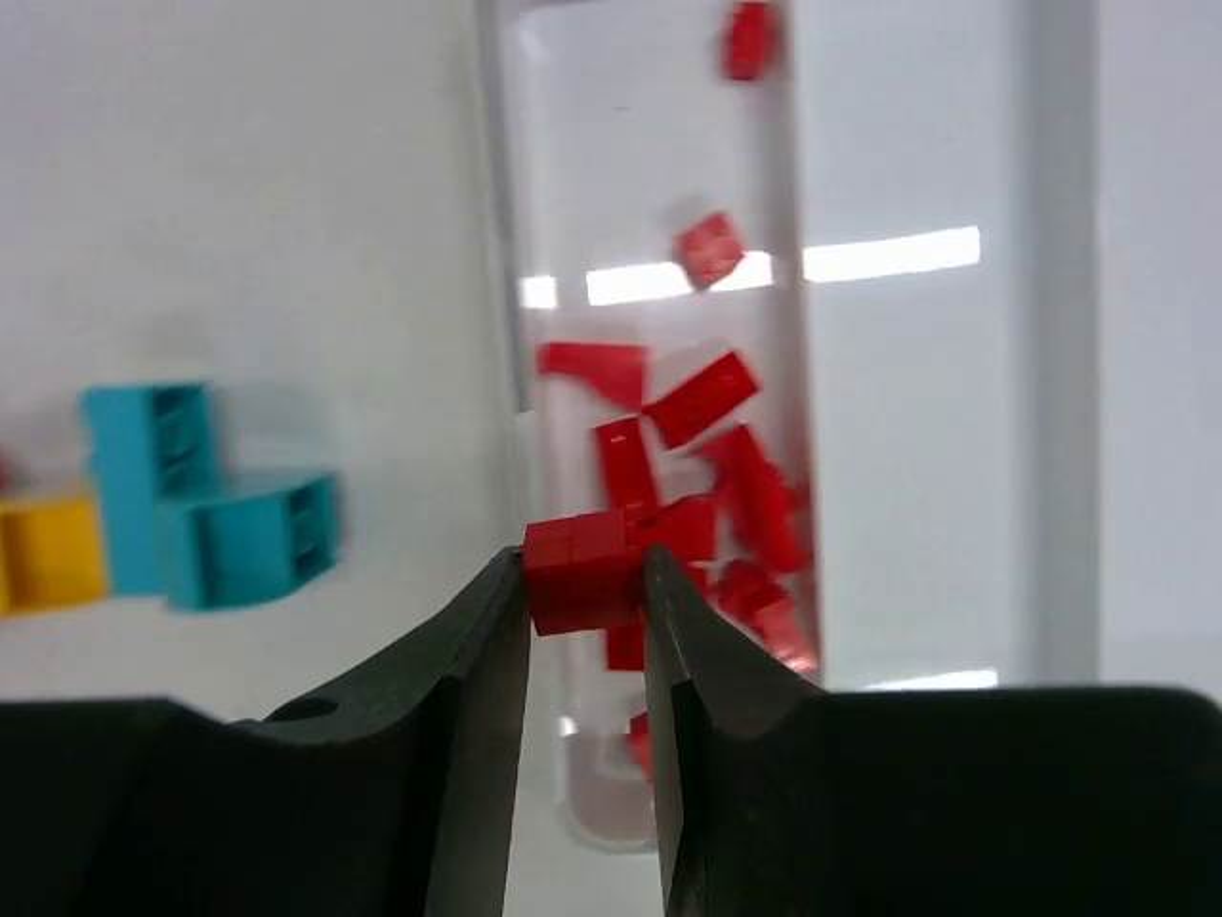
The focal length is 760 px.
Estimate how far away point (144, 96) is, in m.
0.25
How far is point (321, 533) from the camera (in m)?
0.24
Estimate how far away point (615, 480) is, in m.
0.23
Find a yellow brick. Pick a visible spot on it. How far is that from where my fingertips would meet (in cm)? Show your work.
Where the fingertips would meet: pixel (588, 562), depth ≈ 14.9 cm
Yellow brick: pixel (52, 564), depth ≈ 21.5 cm
Forward = object depth − fingertip depth = 21.5 − 14.9 = 6.6 cm
Right of the fingertips ≈ -15.7 cm
Down from the fingertips ≈ 1.0 cm
Total distance = √(forward² + right² + down²) = √(6.6² + (-15.7)² + 1.0²) = 17.1 cm
